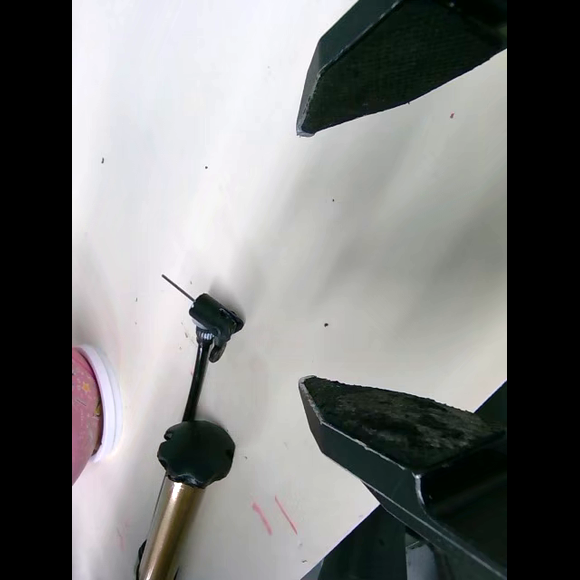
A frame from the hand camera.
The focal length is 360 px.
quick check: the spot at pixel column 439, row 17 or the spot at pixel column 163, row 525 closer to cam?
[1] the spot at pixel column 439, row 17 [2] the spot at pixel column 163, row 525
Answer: [1] the spot at pixel column 439, row 17
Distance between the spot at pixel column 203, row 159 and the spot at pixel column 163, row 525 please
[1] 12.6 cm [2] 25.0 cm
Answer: [2] 25.0 cm
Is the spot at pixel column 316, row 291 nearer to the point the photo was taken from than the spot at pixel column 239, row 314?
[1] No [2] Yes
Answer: [2] Yes
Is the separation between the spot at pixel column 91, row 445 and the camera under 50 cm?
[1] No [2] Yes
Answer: [2] Yes
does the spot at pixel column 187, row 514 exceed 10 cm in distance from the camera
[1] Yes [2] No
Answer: [1] Yes
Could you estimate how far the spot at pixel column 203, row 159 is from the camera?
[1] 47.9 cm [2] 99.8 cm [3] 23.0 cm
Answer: [3] 23.0 cm
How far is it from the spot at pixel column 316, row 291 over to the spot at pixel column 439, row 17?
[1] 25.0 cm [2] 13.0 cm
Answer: [2] 13.0 cm
